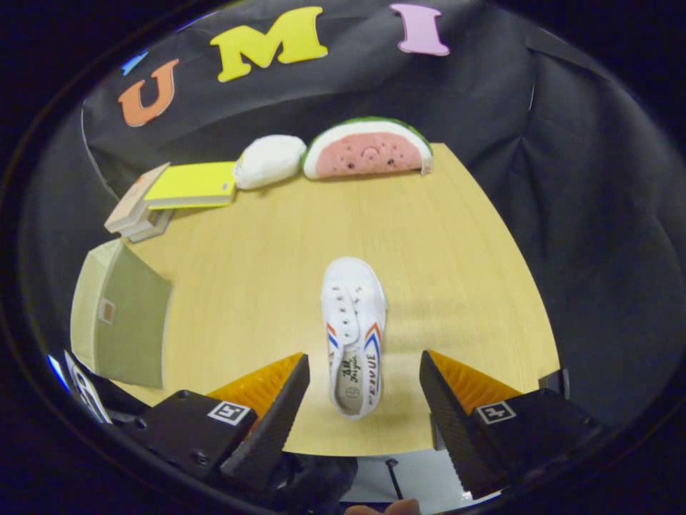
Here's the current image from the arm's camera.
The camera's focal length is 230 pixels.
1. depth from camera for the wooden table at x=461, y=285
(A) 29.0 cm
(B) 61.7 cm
(A) 29.0 cm
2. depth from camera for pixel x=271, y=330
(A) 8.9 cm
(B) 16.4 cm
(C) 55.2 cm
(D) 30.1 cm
(D) 30.1 cm
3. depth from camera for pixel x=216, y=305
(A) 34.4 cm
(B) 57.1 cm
(A) 34.4 cm
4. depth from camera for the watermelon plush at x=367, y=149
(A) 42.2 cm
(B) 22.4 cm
(A) 42.2 cm
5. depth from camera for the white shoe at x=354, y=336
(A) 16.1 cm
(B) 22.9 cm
(B) 22.9 cm
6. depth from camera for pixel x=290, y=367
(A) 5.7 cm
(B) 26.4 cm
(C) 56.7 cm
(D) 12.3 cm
(D) 12.3 cm
